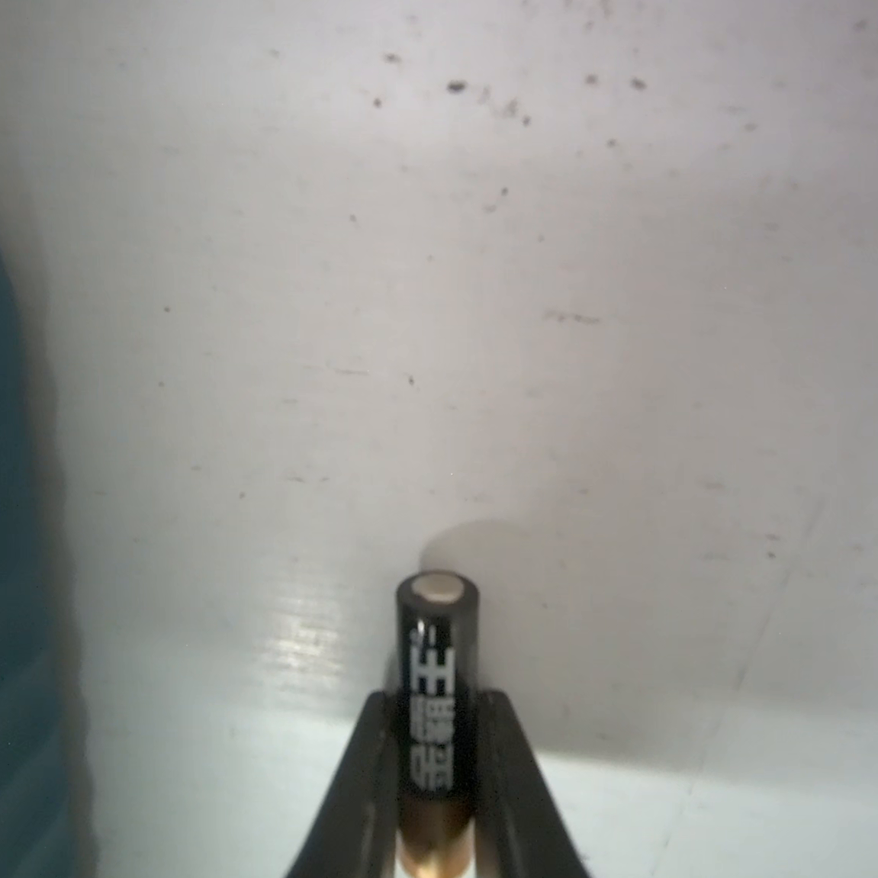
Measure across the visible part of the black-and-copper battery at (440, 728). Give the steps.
Physical size ≈ 1.3 cm
Edge pixels: (396, 728), (476, 728)
Apparent size = 476 - 396 = 80 px
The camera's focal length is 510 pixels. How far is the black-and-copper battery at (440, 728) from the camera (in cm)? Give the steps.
Depth = focal length · physical size / apparent size = 510 · 1.3 / 80 = 8.3 cm
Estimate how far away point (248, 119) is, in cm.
7.6
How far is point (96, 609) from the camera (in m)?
0.10
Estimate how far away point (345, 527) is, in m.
0.09
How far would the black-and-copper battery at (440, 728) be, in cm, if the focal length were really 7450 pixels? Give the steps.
Depth = focal length · physical size / apparent size = 7450 · 1.3 / 80 = 121.1 cm
